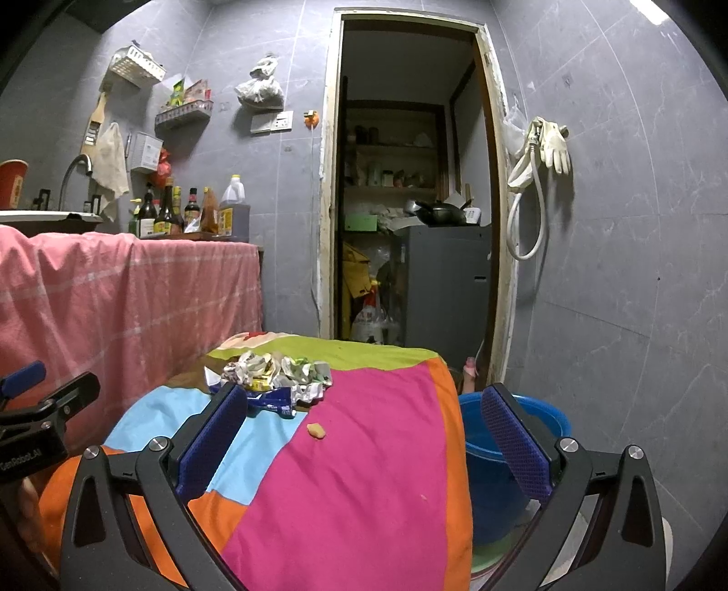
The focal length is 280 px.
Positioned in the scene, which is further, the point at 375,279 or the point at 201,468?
the point at 375,279

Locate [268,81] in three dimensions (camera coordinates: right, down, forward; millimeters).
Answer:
(-355, -853, 781)

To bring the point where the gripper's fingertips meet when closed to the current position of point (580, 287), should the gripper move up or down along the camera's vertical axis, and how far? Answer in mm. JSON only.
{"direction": "up", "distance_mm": 84}

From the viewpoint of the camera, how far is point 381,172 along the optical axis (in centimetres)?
212.7

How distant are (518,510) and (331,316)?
0.86 meters

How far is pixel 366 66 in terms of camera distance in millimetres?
1429

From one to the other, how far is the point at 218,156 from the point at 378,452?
1141 mm

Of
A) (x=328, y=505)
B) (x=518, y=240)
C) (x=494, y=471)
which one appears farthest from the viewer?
(x=518, y=240)

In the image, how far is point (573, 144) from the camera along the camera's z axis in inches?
24.02

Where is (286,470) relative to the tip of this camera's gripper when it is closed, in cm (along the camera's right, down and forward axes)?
(-7.1, 12.2, 9.4)

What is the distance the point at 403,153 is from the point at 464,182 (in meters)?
0.61

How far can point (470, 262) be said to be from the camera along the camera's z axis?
1.35 meters

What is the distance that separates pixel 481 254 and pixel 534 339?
1.837 feet

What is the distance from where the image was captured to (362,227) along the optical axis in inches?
81.41

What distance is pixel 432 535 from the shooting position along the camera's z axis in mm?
169

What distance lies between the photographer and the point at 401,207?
85.52 inches

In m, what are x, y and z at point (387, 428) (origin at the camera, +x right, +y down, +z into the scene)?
(0.032, 0.152, 0.313)

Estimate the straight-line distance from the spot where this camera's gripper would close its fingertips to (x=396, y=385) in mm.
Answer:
303

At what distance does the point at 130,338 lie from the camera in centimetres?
32.2

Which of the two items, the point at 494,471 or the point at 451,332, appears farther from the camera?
the point at 451,332

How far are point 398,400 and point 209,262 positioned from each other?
51.2 cm

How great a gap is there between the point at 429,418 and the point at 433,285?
1.09 meters

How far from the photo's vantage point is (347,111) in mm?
2029

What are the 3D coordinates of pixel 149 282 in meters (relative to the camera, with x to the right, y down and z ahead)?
(-0.358, -0.034, 0.372)

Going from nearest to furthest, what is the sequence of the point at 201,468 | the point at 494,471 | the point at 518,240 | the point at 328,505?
the point at 201,468 < the point at 328,505 < the point at 494,471 < the point at 518,240

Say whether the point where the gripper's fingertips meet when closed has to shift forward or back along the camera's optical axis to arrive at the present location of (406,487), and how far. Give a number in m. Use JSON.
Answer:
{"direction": "forward", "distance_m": 0.096}

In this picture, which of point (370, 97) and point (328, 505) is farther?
point (370, 97)
